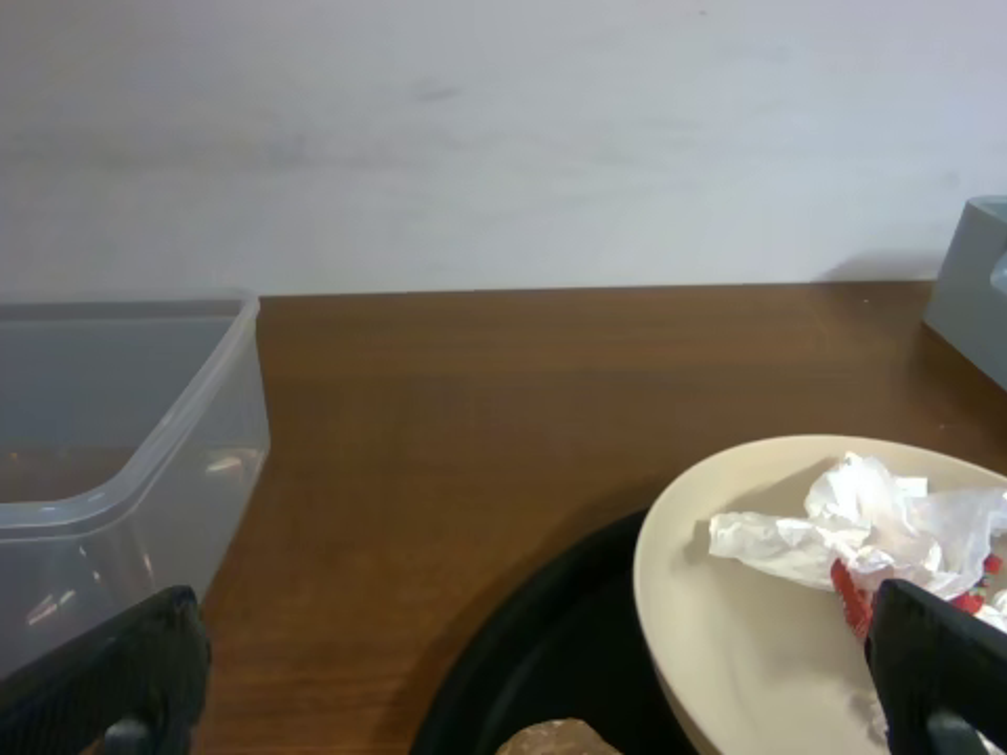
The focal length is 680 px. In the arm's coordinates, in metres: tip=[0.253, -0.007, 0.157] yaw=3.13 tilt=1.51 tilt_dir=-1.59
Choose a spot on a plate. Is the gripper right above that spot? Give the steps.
Plate: pixel (752, 628)
Spot straight below the gripper: below the image
Gap right in the image ≈ 0.091 m
Gap up in the image ≈ 0.134 m
Image right, in the arm's axes = (cos(yaw), sin(yaw)) = (cos(3.13), sin(3.13)) = (-1.000, 0.012)
Image up, in the arm's axes = (-sin(yaw), cos(yaw)) = (-0.012, -1.000)
Move = gap right * image right + gap up * image up = 0.091 * (-1.000, 0.012) + 0.134 * (-0.012, -1.000) = (-0.093, -0.133) m
Target = tip + move = (0.253, -0.007) + (-0.093, -0.133) = (0.160, -0.140) m
Length of the move = sqrt((-0.093)^2 + (-0.133)^2) = 0.162 m
Lined up (within 0.02 m)? 0.162 >= 0.02, so no
